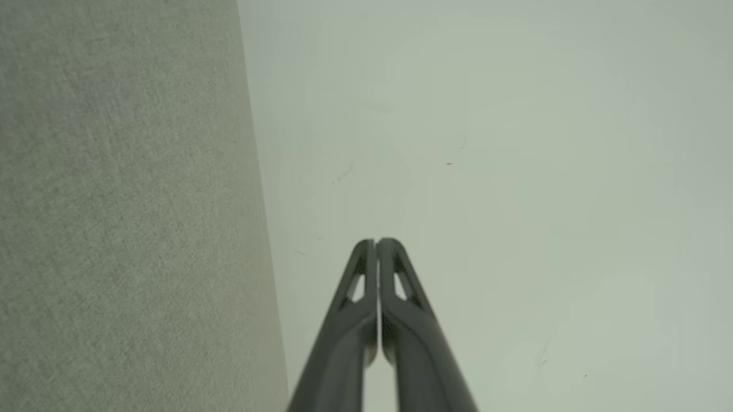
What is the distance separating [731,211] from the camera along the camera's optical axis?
1.803 feet

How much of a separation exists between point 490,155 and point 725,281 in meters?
0.433

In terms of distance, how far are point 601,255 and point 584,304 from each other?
0.323 feet

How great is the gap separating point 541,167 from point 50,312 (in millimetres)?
562

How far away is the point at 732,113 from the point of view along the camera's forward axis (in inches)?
19.17

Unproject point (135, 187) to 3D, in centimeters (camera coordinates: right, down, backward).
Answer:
(-11.0, -0.9, -18.1)

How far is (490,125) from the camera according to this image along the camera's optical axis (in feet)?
1.761

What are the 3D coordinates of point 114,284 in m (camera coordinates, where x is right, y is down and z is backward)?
(-0.112, 0.035, -0.170)

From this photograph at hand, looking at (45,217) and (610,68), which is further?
(610,68)

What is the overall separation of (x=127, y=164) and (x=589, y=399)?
2.767ft

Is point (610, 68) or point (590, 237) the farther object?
point (590, 237)

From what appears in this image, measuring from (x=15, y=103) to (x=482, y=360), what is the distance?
2.466 ft

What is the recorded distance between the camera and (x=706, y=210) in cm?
55.5

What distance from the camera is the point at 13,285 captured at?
0.125 m

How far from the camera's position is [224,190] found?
283 mm

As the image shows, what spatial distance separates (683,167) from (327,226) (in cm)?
52.9

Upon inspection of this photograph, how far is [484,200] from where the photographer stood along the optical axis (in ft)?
1.945

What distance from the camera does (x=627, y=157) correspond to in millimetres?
532

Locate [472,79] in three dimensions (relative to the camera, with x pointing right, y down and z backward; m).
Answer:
(0.139, -0.170, -0.508)

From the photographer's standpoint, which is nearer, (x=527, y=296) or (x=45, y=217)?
(x=45, y=217)

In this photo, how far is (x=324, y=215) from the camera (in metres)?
0.632

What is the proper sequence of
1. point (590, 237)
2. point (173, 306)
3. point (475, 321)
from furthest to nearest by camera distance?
point (475, 321) > point (590, 237) > point (173, 306)

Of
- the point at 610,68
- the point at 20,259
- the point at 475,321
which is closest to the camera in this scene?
the point at 20,259
